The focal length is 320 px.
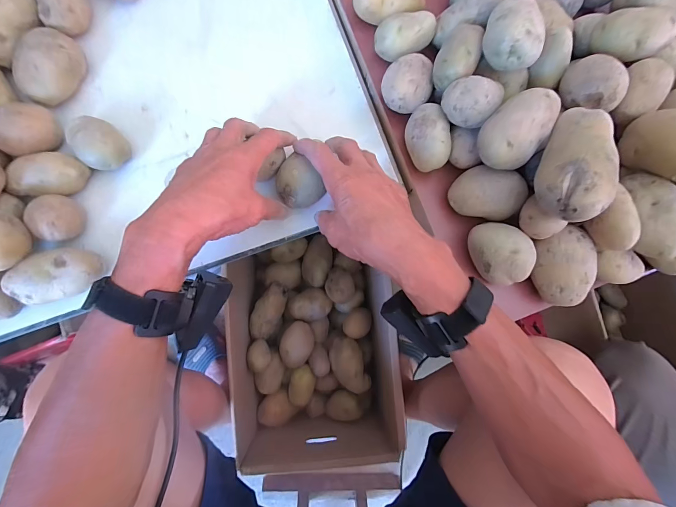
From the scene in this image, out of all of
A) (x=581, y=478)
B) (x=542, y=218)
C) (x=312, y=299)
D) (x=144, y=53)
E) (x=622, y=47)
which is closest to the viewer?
(x=581, y=478)

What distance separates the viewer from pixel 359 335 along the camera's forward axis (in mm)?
631

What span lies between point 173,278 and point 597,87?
0.441 m

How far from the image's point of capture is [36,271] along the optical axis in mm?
328

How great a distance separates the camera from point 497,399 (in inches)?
10.20

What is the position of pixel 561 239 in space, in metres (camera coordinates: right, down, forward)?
(0.235, -0.015, 0.338)

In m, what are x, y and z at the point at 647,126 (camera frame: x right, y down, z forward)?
(0.307, -0.126, 0.319)

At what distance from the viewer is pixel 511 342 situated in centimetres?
25.3

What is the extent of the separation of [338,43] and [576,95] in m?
0.285

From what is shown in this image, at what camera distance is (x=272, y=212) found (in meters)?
0.338

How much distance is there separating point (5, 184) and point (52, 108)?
4.07 inches

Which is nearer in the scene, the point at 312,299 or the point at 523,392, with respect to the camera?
the point at 523,392

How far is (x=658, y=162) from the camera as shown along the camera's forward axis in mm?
319

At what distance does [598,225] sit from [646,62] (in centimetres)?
17.9

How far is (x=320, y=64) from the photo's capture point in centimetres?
41.9

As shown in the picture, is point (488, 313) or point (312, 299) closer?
point (488, 313)

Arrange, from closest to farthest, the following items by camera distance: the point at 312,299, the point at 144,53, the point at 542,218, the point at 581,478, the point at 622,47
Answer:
the point at 581,478 → the point at 542,218 → the point at 622,47 → the point at 144,53 → the point at 312,299

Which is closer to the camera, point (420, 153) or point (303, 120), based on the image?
point (420, 153)

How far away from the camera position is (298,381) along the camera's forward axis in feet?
2.089

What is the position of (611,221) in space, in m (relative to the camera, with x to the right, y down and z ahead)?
(0.266, -0.031, 0.314)

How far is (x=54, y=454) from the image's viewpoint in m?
0.214

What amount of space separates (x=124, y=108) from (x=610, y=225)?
55.6 centimetres

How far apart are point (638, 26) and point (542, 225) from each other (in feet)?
0.794
